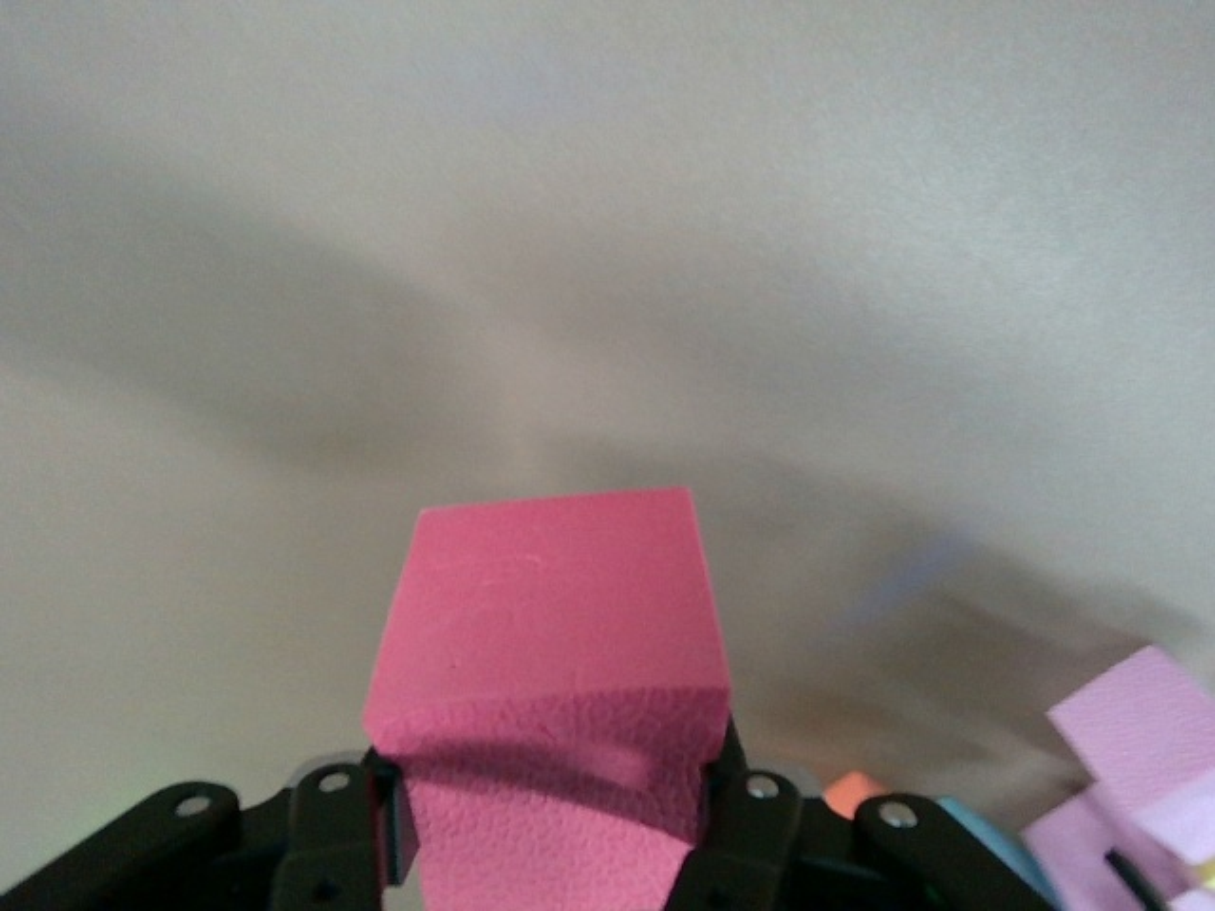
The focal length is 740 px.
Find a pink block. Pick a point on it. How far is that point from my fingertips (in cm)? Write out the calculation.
Where the fingertips would meet: at (567, 741), depth ≈ 16.4 cm
Pink block: at (551, 693), depth ≈ 12.1 cm
Ahead = object depth - fingertip depth = 12.1 - 16.4 = -4.3 cm
Right of the fingertips ≈ 0.0 cm
Down from the fingertips ≈ -2.4 cm
Total distance = sqrt(ahead^2 + right^2 + down^2) = sqrt((-4.3)^2 + 0.0^2 + (-2.4)^2) = 4.9 cm
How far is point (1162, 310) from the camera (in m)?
0.27
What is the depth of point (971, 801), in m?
0.41
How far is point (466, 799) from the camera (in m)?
0.13
